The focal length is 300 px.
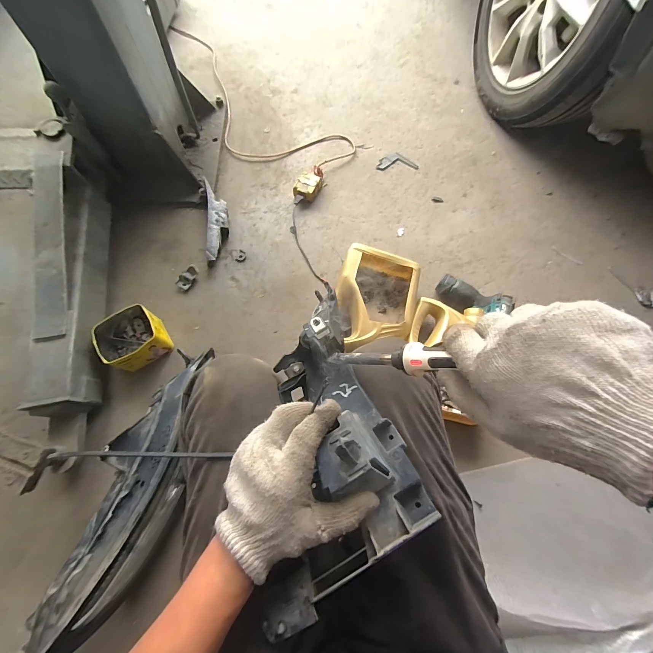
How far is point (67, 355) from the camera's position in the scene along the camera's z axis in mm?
674

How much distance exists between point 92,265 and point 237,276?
36.5 centimetres

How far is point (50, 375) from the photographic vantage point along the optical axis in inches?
25.78

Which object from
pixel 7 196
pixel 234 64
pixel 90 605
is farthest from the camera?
pixel 234 64

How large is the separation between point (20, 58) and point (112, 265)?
1058 mm

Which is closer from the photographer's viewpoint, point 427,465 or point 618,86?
point 427,465

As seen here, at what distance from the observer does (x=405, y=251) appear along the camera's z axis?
923 mm

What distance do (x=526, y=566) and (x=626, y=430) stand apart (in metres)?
0.766

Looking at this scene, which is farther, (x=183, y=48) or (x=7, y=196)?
(x=183, y=48)

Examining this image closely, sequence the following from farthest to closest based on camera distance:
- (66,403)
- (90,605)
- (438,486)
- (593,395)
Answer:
(66,403), (90,605), (438,486), (593,395)

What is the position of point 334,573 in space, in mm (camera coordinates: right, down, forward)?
(7, 218, 265)

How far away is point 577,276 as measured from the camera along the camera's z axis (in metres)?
0.939

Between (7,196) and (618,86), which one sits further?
(7,196)

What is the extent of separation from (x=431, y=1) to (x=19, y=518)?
2493 millimetres

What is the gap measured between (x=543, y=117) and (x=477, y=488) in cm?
115.7

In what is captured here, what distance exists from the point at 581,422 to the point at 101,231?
1.077 m

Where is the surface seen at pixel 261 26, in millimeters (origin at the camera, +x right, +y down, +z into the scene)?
(-295, -1365, 1359)

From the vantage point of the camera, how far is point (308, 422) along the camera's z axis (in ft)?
0.833

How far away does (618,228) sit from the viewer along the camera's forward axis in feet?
3.208

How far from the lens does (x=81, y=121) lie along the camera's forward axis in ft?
2.647

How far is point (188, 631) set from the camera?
22.4cm

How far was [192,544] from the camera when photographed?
29.7cm

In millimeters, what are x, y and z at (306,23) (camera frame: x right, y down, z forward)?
(-91, -1383, 1365)
